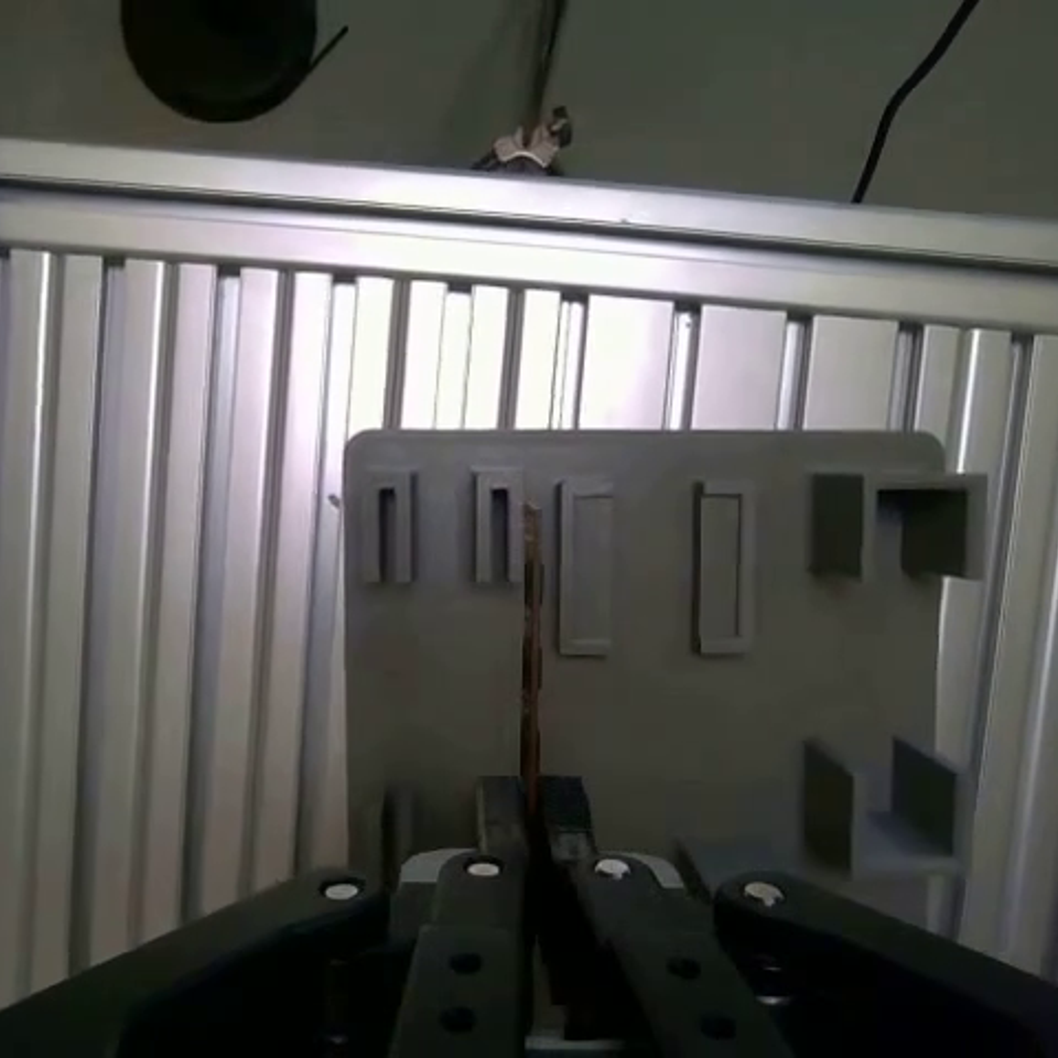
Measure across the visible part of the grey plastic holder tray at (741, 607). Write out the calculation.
Actual size ≈ 20.6 cm
Edge pixels: (347, 640), (935, 663)
Apparent size = sqrt((935 - 347)^2 + (663 - 640)^2) = 588 px
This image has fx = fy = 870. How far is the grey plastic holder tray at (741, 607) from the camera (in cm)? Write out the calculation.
Depth = focal length * actual size / apparent size = 870 * 20.6 / 588 = 30.5 cm
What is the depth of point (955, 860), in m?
0.271
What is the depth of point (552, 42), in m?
1.080
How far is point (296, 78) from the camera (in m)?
1.078
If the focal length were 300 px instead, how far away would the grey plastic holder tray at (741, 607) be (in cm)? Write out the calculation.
Depth = focal length * actual size / apparent size = 300 * 20.6 / 588 = 10.5 cm
